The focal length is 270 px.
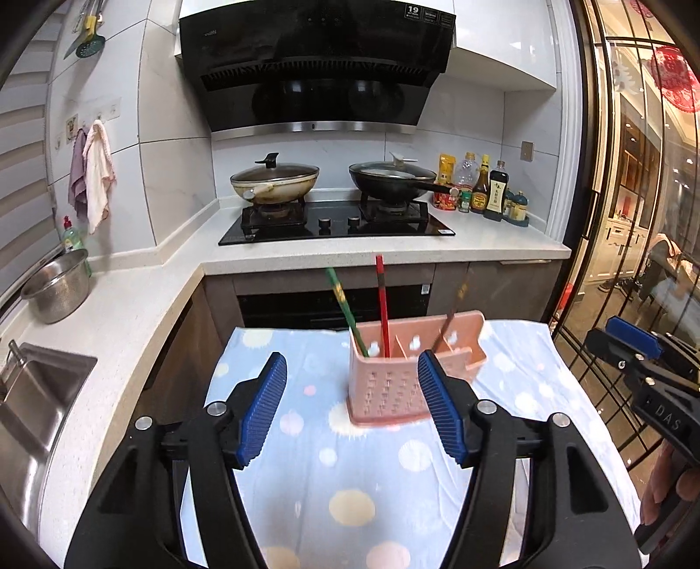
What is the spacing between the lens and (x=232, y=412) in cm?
7.3

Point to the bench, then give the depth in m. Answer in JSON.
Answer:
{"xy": [514, 365], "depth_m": 0.439}

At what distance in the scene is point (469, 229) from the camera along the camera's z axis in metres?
0.914

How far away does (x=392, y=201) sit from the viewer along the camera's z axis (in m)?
0.940

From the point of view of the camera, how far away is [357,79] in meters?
0.805

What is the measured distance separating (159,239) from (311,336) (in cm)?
55.4

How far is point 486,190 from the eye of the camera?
41.21 inches

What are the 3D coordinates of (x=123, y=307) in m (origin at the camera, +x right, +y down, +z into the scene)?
(-0.532, 0.053, 0.462)

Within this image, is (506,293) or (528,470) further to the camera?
(506,293)

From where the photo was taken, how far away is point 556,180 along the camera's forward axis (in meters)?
0.818

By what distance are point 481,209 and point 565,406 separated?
0.963m

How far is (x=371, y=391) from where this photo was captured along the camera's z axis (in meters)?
0.307

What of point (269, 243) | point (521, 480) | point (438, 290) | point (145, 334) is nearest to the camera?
point (521, 480)

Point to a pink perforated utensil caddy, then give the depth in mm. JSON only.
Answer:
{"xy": [390, 389], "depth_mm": 307}

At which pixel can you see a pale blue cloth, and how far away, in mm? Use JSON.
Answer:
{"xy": [376, 473], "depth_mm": 283}

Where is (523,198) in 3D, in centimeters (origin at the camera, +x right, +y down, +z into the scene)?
(77.7, -38.3, 98.5)

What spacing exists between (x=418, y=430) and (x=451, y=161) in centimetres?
119.7

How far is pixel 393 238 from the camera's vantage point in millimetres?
802

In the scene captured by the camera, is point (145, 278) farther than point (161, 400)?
Yes

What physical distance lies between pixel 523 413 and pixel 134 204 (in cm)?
101.0
